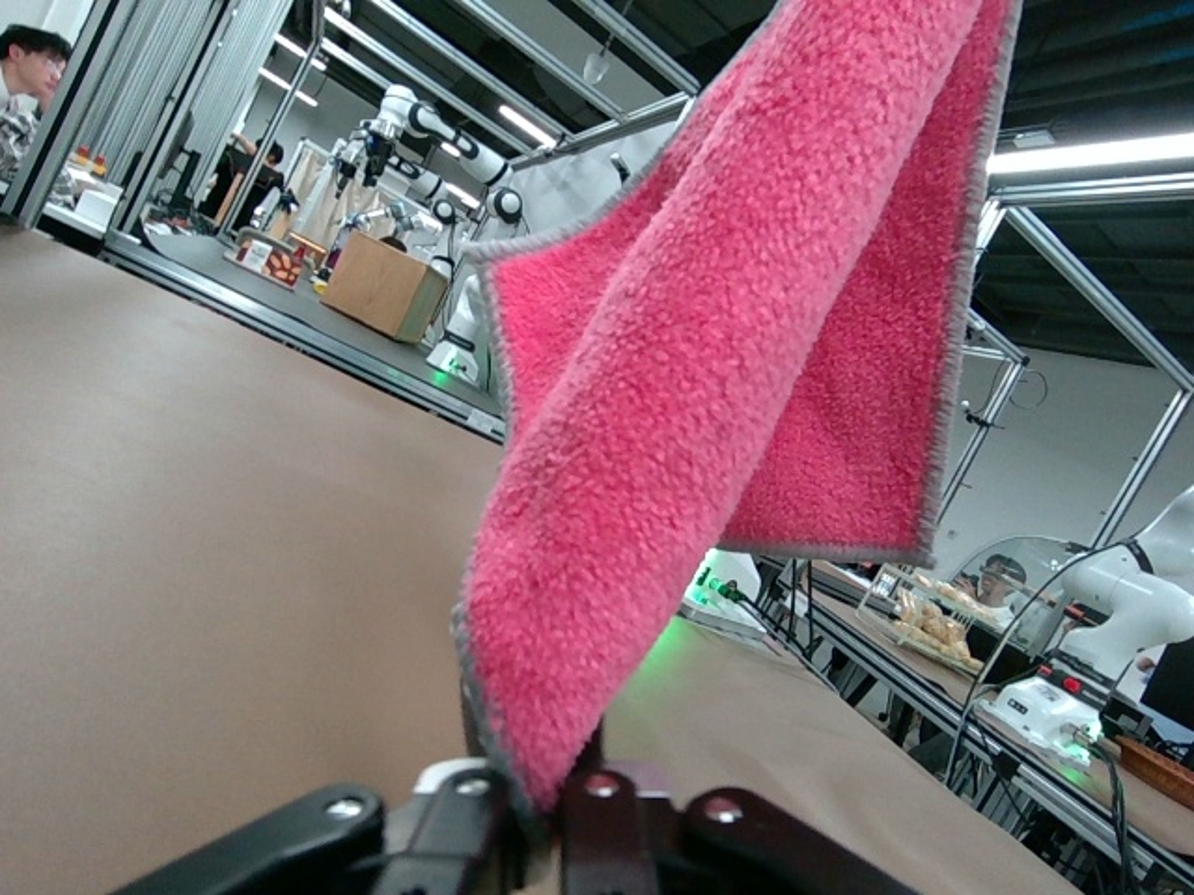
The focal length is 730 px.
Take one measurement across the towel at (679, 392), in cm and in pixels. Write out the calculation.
Actual span ≈ 9.7 cm
Edges: (503, 364), (945, 435)
Span in the image = √((945 − 503)² + (435 − 364)²) = 448 px
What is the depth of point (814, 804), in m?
0.548
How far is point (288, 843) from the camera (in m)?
0.101
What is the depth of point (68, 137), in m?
1.140
